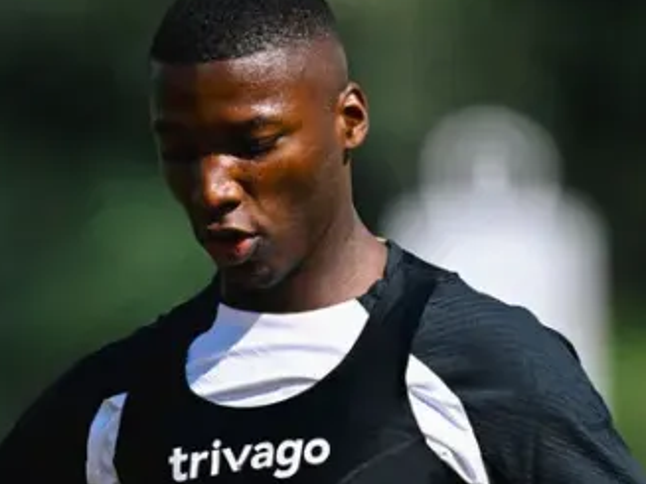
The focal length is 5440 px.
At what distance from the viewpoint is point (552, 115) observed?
122 feet

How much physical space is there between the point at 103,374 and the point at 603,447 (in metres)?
0.82

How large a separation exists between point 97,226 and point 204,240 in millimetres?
25893

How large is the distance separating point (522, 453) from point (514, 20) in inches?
1190

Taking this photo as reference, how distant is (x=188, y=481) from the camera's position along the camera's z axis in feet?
23.1

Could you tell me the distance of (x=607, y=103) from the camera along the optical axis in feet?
124

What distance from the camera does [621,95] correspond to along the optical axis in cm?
3806

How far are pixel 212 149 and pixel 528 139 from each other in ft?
93.8

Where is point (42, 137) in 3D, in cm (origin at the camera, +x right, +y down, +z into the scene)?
(-173, -65, 3348)

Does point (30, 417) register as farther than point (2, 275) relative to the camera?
No

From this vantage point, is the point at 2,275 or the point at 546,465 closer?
the point at 546,465

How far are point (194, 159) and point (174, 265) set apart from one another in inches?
1007

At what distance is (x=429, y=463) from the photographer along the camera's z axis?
6.91 m

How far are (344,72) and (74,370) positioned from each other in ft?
2.15

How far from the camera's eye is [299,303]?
7141 mm

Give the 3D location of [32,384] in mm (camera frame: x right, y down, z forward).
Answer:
(-1740, 852, 32559)

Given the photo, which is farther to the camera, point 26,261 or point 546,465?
point 26,261

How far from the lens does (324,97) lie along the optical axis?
22.9 feet

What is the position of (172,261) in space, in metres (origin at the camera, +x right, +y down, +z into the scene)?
(-0.90, 0.12, 32.49)

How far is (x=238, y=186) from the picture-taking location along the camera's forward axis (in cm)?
686

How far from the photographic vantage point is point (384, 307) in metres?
7.07
